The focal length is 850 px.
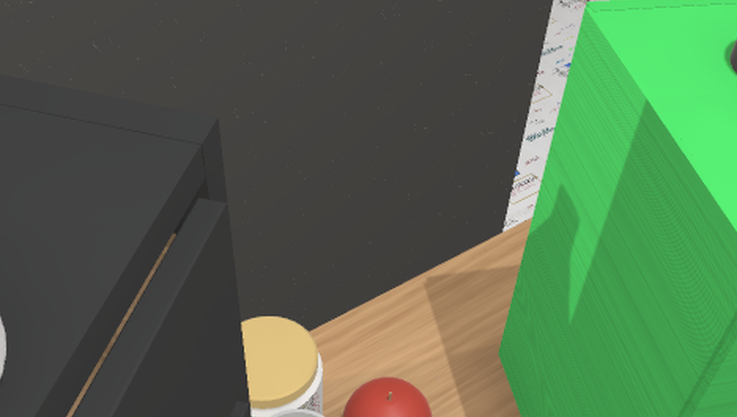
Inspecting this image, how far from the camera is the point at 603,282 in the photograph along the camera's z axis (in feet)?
1.852

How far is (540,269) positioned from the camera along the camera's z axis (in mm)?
681

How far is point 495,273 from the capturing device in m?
0.896

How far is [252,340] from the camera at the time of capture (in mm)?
673

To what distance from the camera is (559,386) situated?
66.5 centimetres

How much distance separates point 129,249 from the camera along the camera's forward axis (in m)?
0.295

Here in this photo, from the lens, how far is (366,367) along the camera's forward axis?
31.67 inches

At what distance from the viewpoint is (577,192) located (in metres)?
0.594
